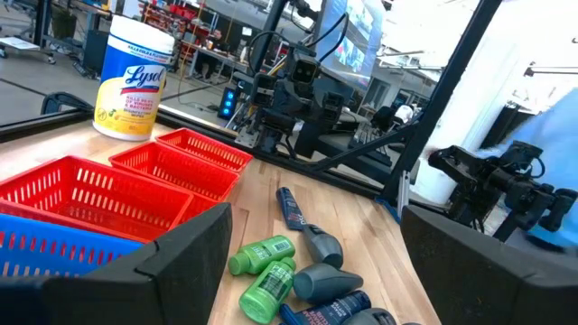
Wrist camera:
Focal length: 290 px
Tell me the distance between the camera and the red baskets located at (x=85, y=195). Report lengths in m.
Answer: Approximately 0.339 m
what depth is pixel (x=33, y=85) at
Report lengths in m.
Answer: Approximately 2.282 m
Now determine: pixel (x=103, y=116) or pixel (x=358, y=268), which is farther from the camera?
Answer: Pixel (x=103, y=116)
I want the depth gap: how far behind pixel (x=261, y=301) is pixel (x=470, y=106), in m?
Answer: Approximately 2.349 m
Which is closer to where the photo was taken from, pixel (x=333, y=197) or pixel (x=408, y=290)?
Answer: Pixel (x=408, y=290)
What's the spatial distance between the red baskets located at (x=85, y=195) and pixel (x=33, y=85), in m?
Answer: Approximately 2.723 m
